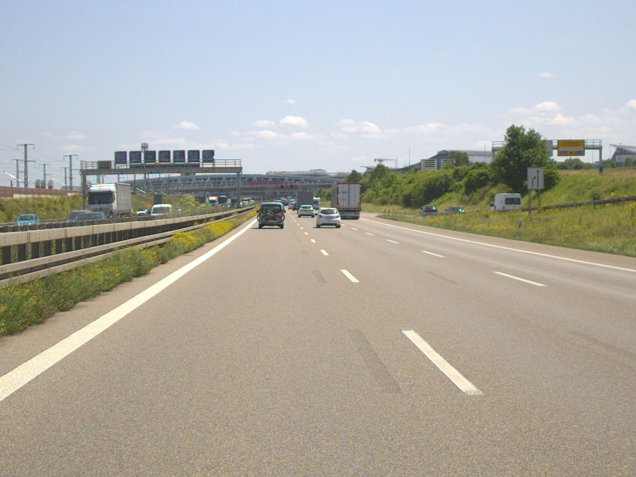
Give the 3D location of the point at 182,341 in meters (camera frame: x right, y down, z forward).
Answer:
(-1.53, 1.15, 16.57)

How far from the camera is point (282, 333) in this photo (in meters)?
17.6

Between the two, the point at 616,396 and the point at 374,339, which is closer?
the point at 616,396

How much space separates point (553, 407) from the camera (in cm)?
1130

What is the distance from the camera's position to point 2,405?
11.2 m

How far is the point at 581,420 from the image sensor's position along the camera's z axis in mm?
10616

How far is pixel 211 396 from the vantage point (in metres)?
11.8

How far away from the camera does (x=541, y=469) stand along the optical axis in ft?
28.2

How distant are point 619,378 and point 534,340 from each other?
3.89m

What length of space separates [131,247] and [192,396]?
20.7m

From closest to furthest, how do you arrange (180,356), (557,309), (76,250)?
1. (180,356)
2. (557,309)
3. (76,250)

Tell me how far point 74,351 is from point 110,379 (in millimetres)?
2420

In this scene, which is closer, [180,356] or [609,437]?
[609,437]

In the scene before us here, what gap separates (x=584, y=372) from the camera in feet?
44.9

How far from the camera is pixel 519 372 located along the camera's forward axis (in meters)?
13.6

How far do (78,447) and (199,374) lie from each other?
13.8 feet

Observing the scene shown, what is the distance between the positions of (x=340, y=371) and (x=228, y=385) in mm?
1434

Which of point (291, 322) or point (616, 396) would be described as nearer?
point (616, 396)

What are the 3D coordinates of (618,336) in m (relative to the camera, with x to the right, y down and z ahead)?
(3.64, 1.18, 17.78)

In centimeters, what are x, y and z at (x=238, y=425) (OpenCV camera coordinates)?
(-55, 130, 1025)

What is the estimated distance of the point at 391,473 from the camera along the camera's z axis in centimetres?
842

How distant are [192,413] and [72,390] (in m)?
1.64

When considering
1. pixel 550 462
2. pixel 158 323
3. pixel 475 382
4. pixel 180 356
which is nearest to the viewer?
pixel 550 462
